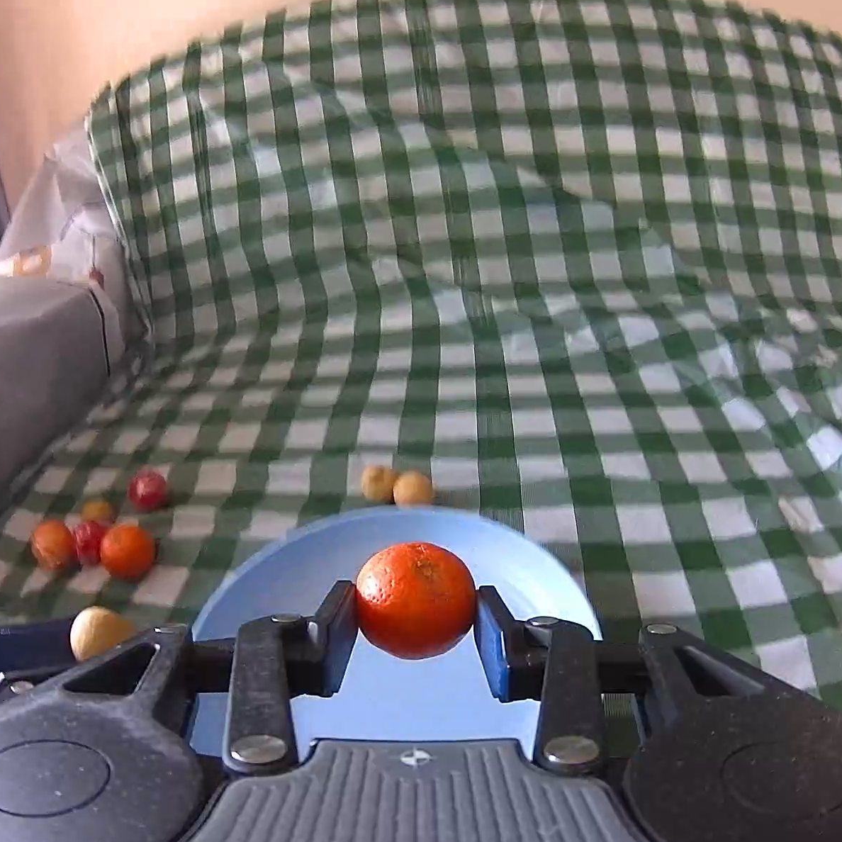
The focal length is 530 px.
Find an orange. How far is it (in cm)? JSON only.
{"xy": [416, 596], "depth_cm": 12.9}
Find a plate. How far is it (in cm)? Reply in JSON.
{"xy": [388, 698], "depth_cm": 24.0}
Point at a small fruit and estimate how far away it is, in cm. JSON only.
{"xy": [125, 548], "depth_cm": 30.8}
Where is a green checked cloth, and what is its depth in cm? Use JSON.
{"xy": [648, 273], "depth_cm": 51.2}
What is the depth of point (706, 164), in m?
0.481
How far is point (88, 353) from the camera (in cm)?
49.5
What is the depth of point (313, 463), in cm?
40.0
